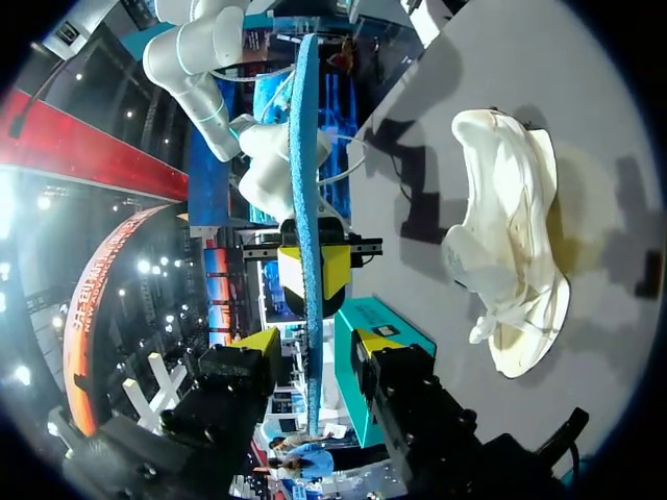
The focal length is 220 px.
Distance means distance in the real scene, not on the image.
**Question:** Checking: how far is pixel [150, 173] from pixel [489, 183]?
**Answer:** 5.15 m.

**Question:** Checking: how far is pixel [142, 179] from pixel [178, 252]?
**Answer:** 2.37 m.

**Question:** Checking: how far is pixel [170, 254] from pixel [474, 368]?
**Answer:** 6.05 m.

**Question:** Is pixel [489, 183] set back farther from the camera than pixel [474, 368]? True or false?
**Answer:** False.

**Question:** Which has the larger depth value, pixel [170, 254] or pixel [150, 173]?
**Answer:** Pixel [170, 254].

**Question:** Along the viewing direction, how far away is pixel [142, 179]?
**Answer:** 3.09 m.

